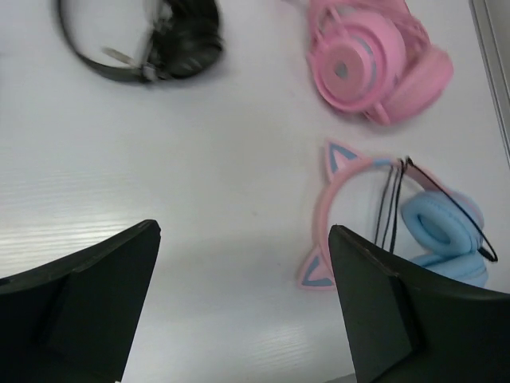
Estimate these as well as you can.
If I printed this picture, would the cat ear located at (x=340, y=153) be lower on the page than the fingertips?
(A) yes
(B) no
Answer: B
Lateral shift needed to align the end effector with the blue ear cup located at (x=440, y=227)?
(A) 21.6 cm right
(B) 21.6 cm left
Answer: A
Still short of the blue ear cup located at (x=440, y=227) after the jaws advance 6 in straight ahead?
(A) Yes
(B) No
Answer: B
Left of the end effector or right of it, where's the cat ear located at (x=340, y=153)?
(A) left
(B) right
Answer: B
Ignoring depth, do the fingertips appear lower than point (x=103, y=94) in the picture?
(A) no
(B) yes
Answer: B
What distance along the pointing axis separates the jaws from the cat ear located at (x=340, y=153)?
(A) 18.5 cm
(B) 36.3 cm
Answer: A
